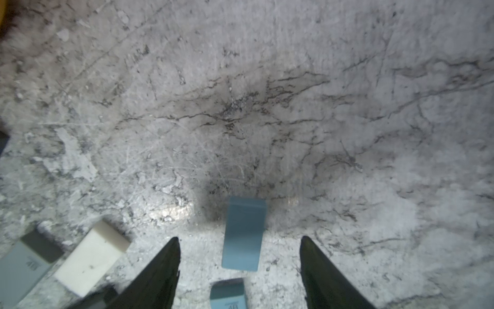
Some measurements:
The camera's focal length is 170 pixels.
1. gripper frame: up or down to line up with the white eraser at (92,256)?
down
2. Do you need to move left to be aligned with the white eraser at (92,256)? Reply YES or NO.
YES.
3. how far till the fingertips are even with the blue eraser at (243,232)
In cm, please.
1.5
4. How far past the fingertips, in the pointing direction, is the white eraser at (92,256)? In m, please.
0.009
